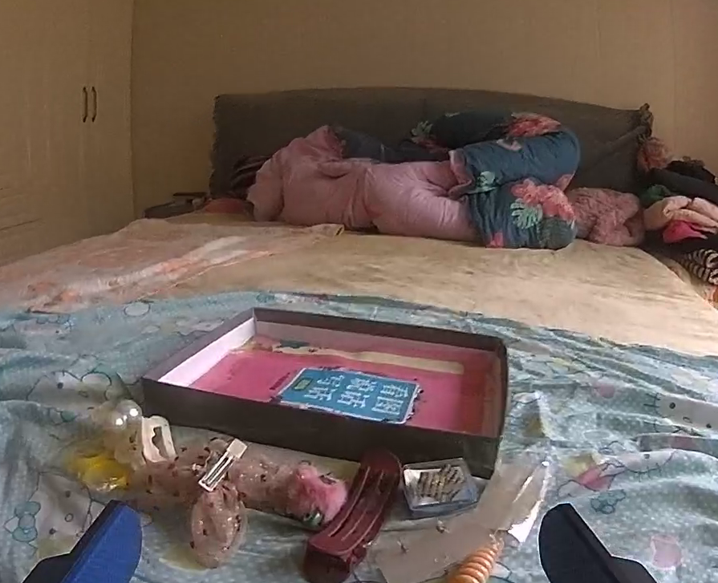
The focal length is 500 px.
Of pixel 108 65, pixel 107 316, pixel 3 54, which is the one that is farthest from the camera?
pixel 108 65

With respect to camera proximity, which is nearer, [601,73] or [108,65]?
[601,73]

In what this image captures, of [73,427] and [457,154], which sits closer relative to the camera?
[73,427]

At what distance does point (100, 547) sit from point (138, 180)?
129.36 inches

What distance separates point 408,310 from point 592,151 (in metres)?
1.735

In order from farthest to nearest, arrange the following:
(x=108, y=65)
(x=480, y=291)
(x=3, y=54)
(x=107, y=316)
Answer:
(x=108, y=65), (x=3, y=54), (x=480, y=291), (x=107, y=316)

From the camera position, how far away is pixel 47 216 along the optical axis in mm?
2299

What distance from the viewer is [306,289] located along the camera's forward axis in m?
0.817

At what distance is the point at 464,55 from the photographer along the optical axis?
2.270 m

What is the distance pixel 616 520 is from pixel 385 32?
8.425ft

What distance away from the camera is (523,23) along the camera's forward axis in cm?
214.2

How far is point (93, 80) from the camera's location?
247.2 cm

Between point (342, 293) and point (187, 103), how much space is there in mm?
2469

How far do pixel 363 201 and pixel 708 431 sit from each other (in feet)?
4.132

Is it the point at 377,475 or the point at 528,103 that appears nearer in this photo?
the point at 377,475

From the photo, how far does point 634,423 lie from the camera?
1.306 feet

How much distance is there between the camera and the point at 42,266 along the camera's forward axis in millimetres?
1127

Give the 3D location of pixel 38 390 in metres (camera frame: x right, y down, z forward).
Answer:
(-0.313, 0.086, 0.400)

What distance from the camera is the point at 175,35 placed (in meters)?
2.639

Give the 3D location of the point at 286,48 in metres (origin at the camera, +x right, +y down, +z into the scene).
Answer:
(-0.381, -1.372, 2.497)

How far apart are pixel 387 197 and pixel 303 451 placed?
1200mm

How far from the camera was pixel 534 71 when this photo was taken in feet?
7.184

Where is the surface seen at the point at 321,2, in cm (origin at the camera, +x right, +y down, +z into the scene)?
(-18.6, -161.3, 238.6)
